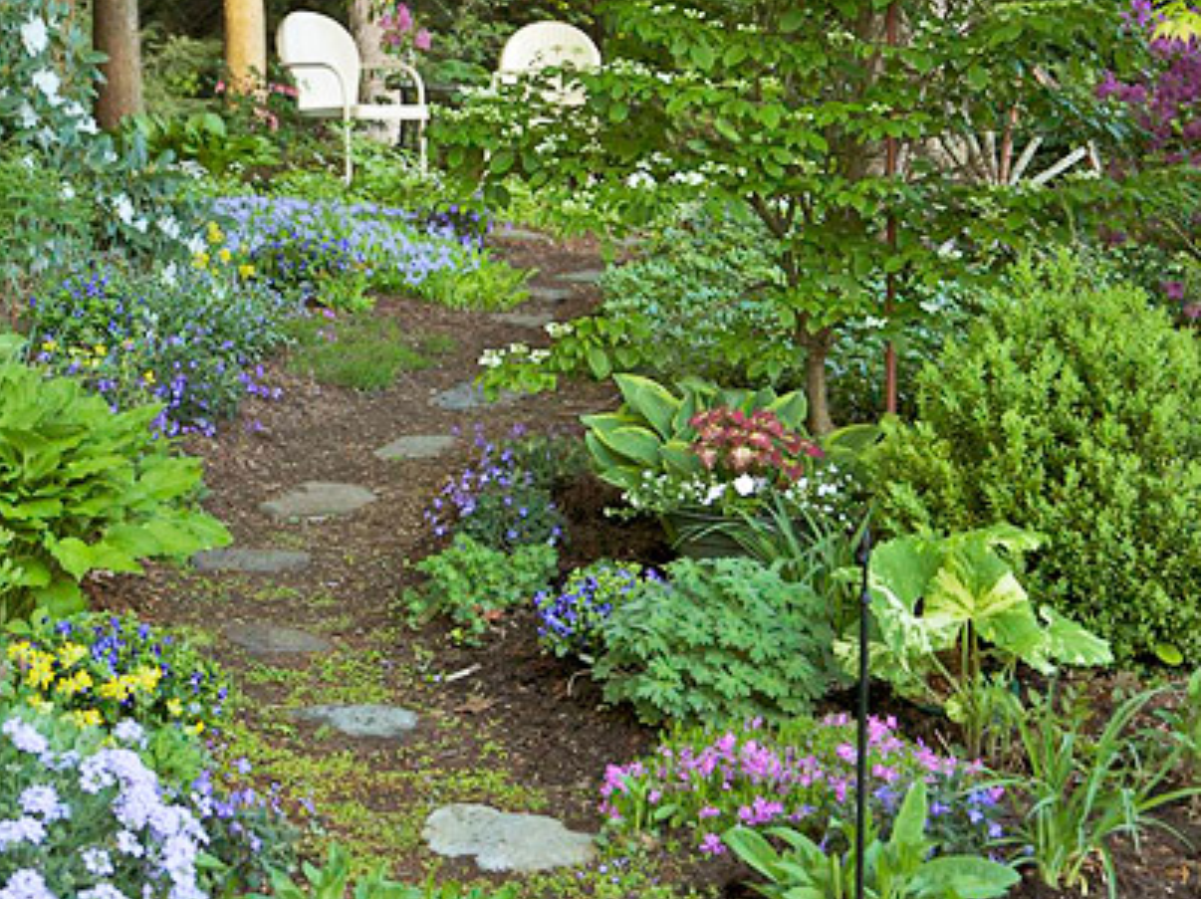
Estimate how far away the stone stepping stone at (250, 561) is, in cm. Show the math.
Edges: (194, 560), (308, 563)
Real size ≈ 29.5 cm
Apparent size = √((308 − 194)² + (563 − 560)²) = 114 px
Focal length ≈ 2040 px
Depth = focal length × real size ÷ apparent size = 2040 × 29.5 ÷ 114 = 527.9 cm
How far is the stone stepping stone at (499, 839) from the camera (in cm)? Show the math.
Edges: (423, 826), (595, 857)
Real size ≈ 31.2 cm
Apparent size = √((595 − 423)² + (857 − 826)²) = 175 px
Depth = focal length × real size ÷ apparent size = 2040 × 31.2 ÷ 175 = 363.7 cm
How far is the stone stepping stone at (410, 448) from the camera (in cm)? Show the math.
Edges: (374, 451), (455, 446)
Real size ≈ 25.0 cm
Apparent size = √((455 − 374)² + (451 − 446)²) = 81 px
Depth = focal length × real size ÷ apparent size = 2040 × 25.0 ÷ 81 = 629.6 cm
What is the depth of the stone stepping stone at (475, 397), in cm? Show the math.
Edges: (432, 404), (509, 397)
Real size ≈ 25.7 cm
Apparent size = √((509 − 432)² + (404 − 397)²) = 77 px
Depth = focal length × real size ÷ apparent size = 2040 × 25.7 ÷ 77 = 680.9 cm
